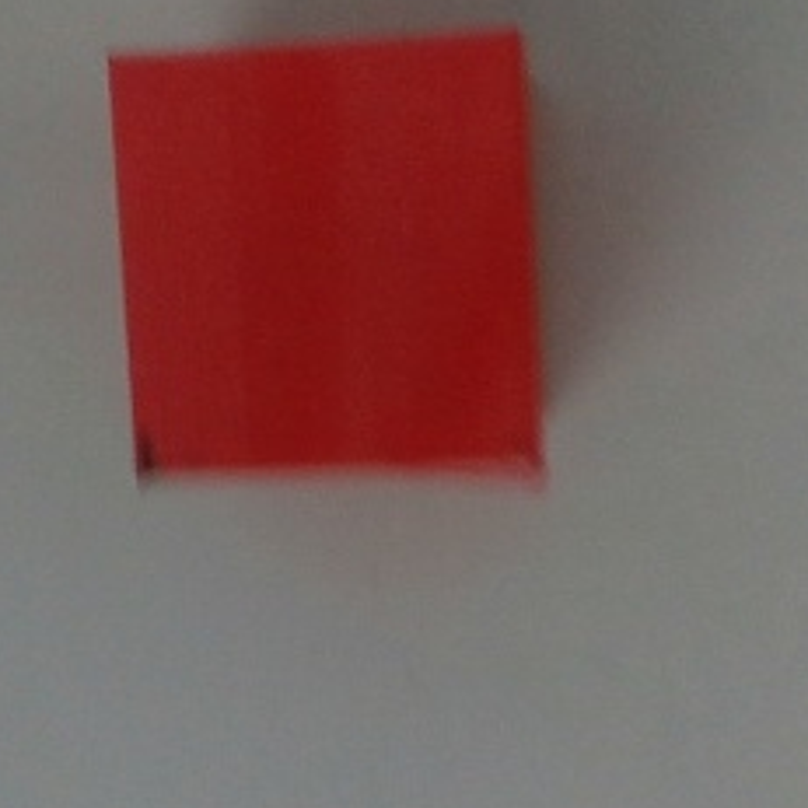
What gripper opening do I need for the red cube at x=327, y=257? 4.9 cm
Range to the red cube at x=327, y=257? 18.4 cm
